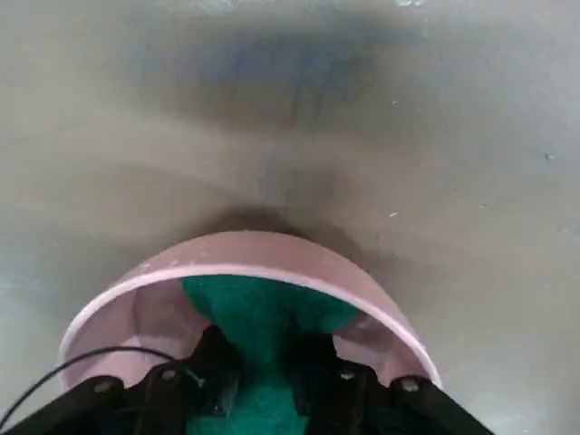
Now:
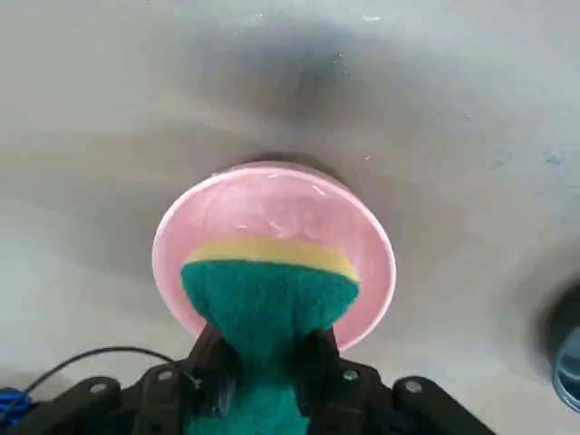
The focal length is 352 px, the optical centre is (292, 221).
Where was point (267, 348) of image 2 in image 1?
moved
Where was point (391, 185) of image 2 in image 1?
[424, 250]
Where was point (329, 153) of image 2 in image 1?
[339, 207]
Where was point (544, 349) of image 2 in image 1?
out of view
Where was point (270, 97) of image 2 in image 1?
[255, 128]
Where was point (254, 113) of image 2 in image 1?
[231, 150]
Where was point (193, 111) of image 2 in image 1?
[144, 146]
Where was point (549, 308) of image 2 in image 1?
out of view
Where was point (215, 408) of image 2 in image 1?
on the gripper
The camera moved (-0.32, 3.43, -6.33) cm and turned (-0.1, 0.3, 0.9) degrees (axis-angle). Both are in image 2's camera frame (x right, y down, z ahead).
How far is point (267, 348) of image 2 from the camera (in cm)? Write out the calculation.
Match in image 1: it moved, so can't triangulate
Estimated depth ≈ 12.2 cm
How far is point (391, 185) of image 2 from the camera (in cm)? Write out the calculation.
Match in image 1: (424, 250)
Lens distortion: small
Without the rotation = (424, 250) rotated by (0.1, -0.3, -0.9) degrees = (422, 247)
Disparity in y = 247 − 185 = 62 px
Pixels from centre = 247 − 221 = 26 px
Depth = (focal length × move down − pixels from centre × move ahead) / disparity = (352 × 3.43 − 26 × (-6.33)) / 62 = (1207.36 − (-164.58)) / 62 = 1371.94 / 62 = 22.1 cm
